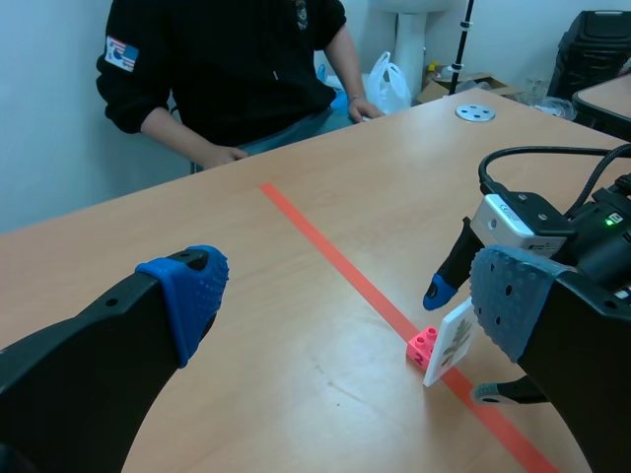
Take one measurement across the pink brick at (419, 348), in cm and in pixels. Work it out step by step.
Actual size ≈ 3.4 cm
Endpoints: (415, 362), (426, 327)
Size in the image = sqrt((426 - 415)^2 + (362 - 327)^2) = 37 px
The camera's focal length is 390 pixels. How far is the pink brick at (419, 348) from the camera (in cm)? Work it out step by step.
Depth = focal length * actual size / size in the image = 390 * 3.4 / 37 = 35.8 cm
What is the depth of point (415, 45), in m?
2.387
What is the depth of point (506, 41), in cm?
230.1
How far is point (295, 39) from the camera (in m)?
0.912
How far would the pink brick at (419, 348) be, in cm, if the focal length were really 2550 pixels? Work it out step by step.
Depth = focal length * actual size / size in the image = 2550 * 3.4 / 37 = 234.3 cm
